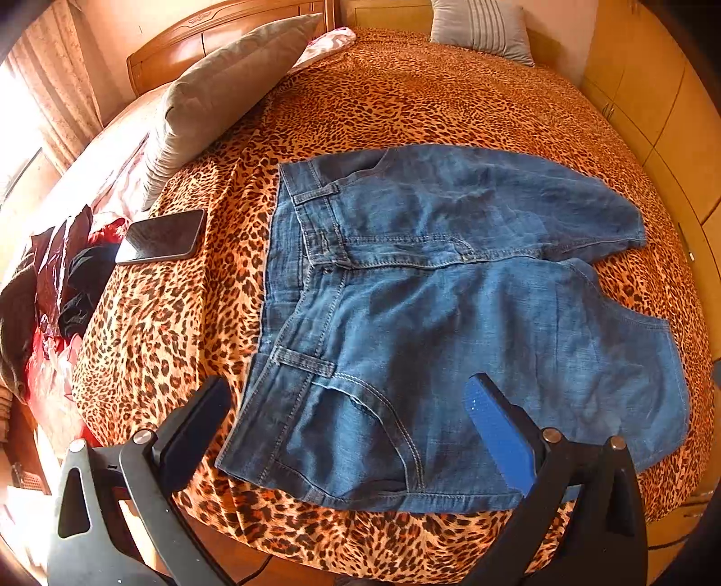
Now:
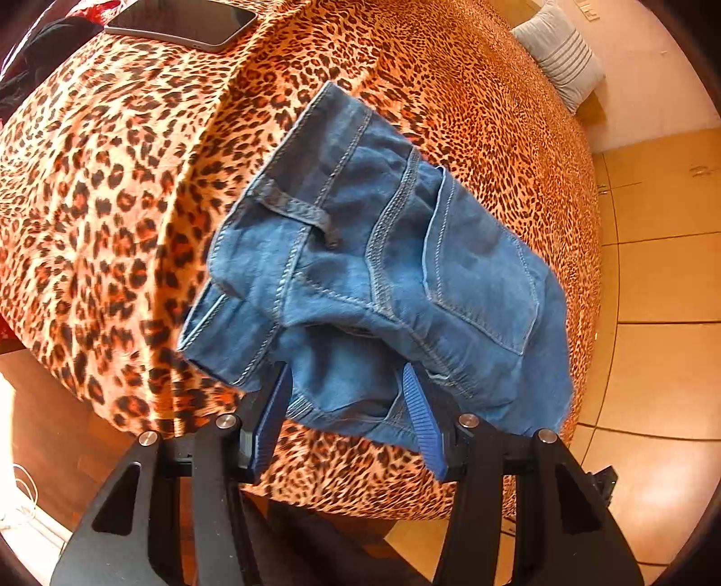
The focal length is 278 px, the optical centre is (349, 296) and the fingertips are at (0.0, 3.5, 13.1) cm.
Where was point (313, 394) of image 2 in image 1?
[322, 484]
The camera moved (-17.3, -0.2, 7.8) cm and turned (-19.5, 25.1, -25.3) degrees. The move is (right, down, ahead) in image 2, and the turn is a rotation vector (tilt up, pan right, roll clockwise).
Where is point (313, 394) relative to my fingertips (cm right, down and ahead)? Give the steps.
In image 1: (322, 484)
Lens distortion: too large to triangulate
Estimated depth ≈ 15.1 cm
Right of the camera ≈ -2.1 cm
Down from the camera ≈ 5.6 cm
Offset = (right, down, depth) - fingertips = (-2.1, 5.6, 15.1) - (0.0, 3.5, 13.1) = (-2.1, 2.1, 2.0) cm
Would the fingertips close on that exact spot? no
